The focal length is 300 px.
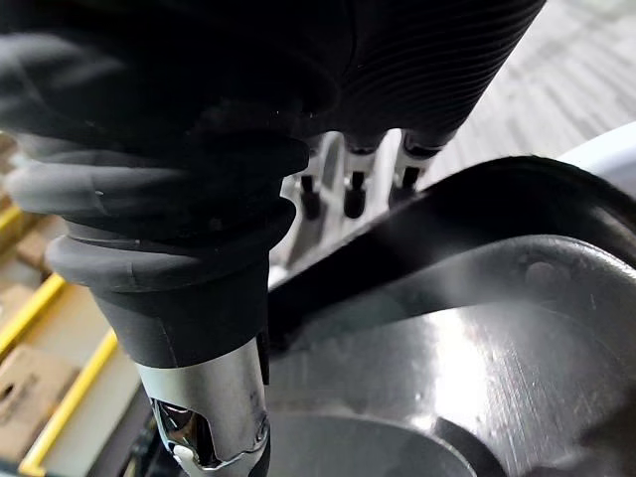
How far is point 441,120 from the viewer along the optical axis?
0.283ft

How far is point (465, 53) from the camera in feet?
0.21

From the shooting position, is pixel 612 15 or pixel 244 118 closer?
pixel 244 118

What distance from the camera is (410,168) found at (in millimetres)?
142

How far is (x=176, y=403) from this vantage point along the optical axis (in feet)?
0.25

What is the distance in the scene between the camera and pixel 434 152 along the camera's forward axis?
5.04 inches

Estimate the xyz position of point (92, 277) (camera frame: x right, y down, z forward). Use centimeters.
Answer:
(-4.8, 0.6, 6.6)

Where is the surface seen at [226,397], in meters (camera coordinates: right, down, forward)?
(-0.022, 0.038, 0.078)

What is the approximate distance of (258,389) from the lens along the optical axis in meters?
0.09

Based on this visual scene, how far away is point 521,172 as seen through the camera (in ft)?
0.36

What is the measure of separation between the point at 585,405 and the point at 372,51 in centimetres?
11.7

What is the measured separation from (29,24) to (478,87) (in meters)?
0.09

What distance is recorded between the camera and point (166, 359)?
72 mm

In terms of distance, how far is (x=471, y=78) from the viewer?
0.07m

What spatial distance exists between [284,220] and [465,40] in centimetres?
5.2

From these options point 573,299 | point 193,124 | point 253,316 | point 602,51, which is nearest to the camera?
point 193,124

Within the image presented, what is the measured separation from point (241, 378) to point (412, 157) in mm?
112

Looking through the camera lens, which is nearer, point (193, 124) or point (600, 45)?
point (193, 124)

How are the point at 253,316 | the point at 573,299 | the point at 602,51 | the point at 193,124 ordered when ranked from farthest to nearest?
1. the point at 602,51
2. the point at 573,299
3. the point at 253,316
4. the point at 193,124

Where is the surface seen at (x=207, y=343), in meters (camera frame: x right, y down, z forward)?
(-0.024, 0.021, 0.070)

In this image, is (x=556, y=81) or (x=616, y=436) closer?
(x=616, y=436)

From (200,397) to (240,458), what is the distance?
28mm

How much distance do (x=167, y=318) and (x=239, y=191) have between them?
34 millimetres
